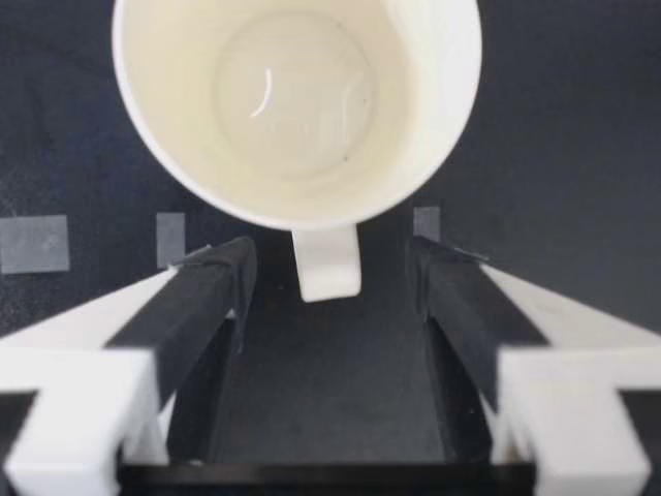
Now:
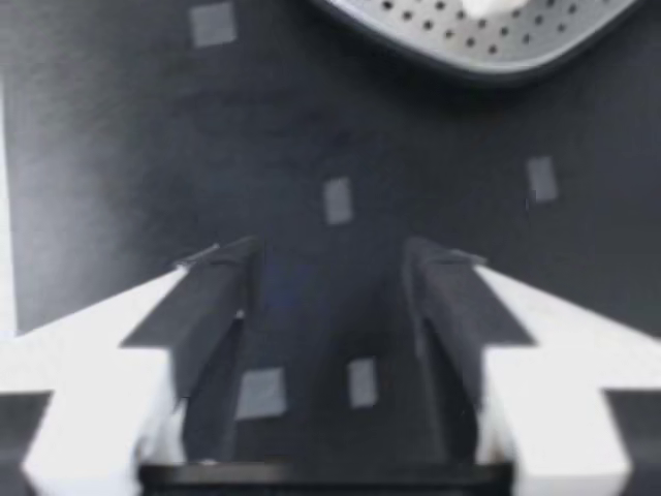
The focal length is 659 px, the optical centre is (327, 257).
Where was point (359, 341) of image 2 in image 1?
[170, 193]
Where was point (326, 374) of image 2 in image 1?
[126, 230]
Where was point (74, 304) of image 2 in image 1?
out of view
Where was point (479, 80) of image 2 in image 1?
out of view
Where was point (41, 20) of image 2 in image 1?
out of view
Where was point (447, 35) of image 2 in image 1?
out of view
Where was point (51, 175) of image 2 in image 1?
out of view
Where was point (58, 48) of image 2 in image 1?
out of view
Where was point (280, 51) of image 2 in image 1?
out of view
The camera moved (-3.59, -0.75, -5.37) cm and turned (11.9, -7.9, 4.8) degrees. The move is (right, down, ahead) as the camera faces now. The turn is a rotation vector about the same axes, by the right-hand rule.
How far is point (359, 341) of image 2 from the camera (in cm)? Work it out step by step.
In image 1: (170, 193)
Lens distortion: small
With the camera's turn undone = (170, 193) rotated by (-11.9, 7.9, -4.8) degrees = (264, 340)
Parallax in x = 264 − 359 = -95 px
Pixels from centre = 264 − 327 = -63 px
Depth = (focal length × move right − pixels from centre × move ahead) / parallax = (659 × (-3.59) − (-63) × (-5.37)) / (-95) = (-2365.81 − 338.31) / (-95) = -2704.12 / (-95) = 28.5 cm
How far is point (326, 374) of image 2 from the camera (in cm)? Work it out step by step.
In image 1: (126, 230)
Lens distortion: small
With the camera's turn undone = (126, 230) rotated by (-11.9, 7.9, -4.8) degrees = (224, 380)
Parallax in x = 224 − 326 = -102 px
Pixels from centre = 224 − 327 = -103 px
Depth = (focal length × move right − pixels from centre × move ahead) / parallax = (659 × (-3.59) − (-103) × (-5.37)) / (-102) = (-2365.81 − 553.11) / (-102) = -2918.92 / (-102) = 28.6 cm
